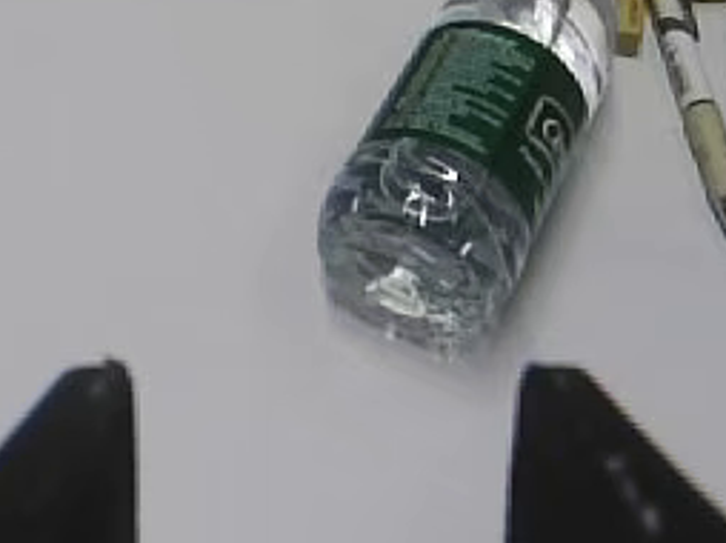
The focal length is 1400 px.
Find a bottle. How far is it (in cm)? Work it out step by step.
Pixel: (433, 212)
Endpoints: (397, 80), (563, 163)
Span in pixels = √((563 - 397)² + (163 - 80)²) = 186 px
True span ≈ 5.4 cm
Distance = focal length × true span / span in pixels = 1400 × 5.4 / 186 = 40.6 cm
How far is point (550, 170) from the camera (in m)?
0.404
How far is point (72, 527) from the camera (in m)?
0.093
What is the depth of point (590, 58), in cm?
42.9
